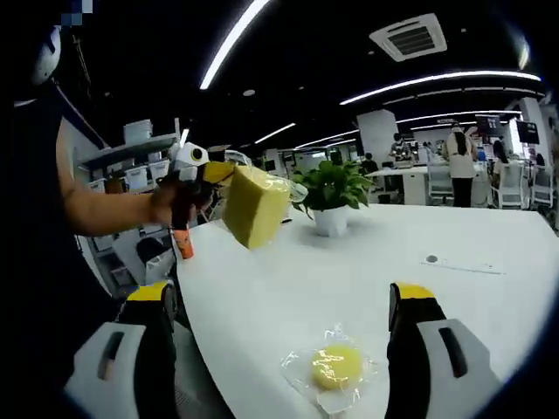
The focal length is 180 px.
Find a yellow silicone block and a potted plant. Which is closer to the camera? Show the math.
Yellow silicone block: pixel (258, 194), depth ≈ 19.6 cm
Potted plant: pixel (336, 188), depth ≈ 70.8 cm
Depths: 19.6 < 70.8
Closer to the camera: yellow silicone block
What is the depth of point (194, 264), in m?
0.75
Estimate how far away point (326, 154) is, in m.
5.37
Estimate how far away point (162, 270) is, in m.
1.00
